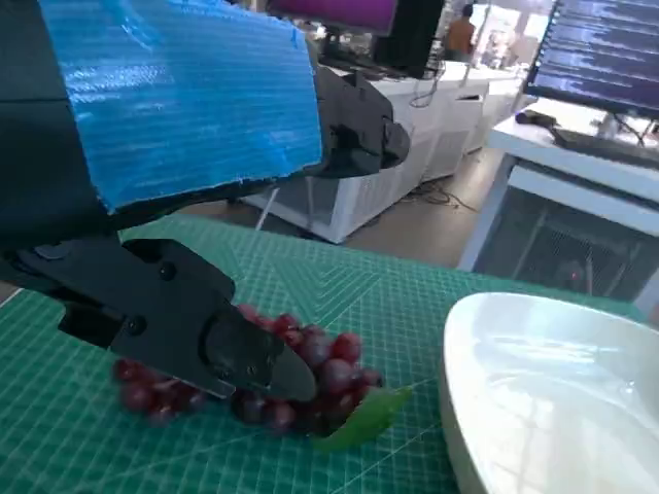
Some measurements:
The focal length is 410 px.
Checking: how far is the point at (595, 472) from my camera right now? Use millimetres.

About 256 millimetres.

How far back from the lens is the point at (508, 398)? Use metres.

About 0.294 metres from the camera.

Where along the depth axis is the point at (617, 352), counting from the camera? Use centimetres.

32.9 centimetres from the camera.

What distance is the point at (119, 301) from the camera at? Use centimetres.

Around 7.7 centimetres.

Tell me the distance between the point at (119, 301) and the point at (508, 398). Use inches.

Roughly 11.6 inches in a straight line.

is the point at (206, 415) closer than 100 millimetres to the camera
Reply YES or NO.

NO

